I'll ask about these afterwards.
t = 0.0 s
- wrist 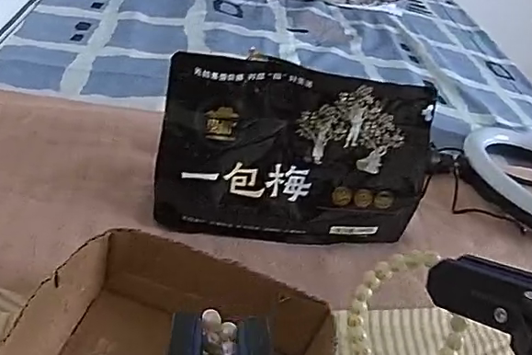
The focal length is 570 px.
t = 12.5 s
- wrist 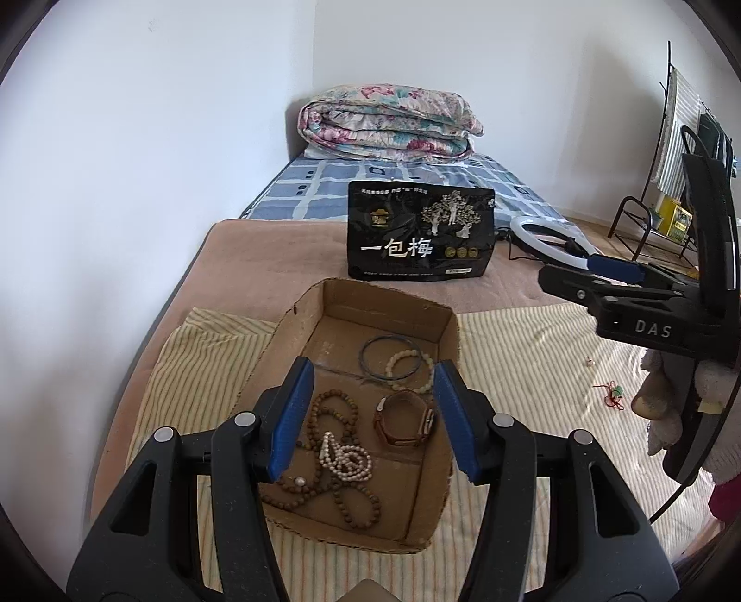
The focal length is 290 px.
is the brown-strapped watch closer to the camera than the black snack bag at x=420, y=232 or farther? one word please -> closer
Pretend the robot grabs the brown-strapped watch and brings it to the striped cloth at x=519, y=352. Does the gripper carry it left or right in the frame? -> right
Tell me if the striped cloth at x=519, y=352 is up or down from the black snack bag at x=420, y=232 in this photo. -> down
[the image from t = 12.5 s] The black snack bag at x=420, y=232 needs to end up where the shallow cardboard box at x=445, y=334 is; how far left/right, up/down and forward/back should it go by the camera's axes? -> right: 1.3 cm, down: 14.1 cm, back: 10.1 cm
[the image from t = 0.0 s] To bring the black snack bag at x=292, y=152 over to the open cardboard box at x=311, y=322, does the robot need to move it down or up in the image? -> down
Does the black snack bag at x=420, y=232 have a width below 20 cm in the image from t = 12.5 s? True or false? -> true
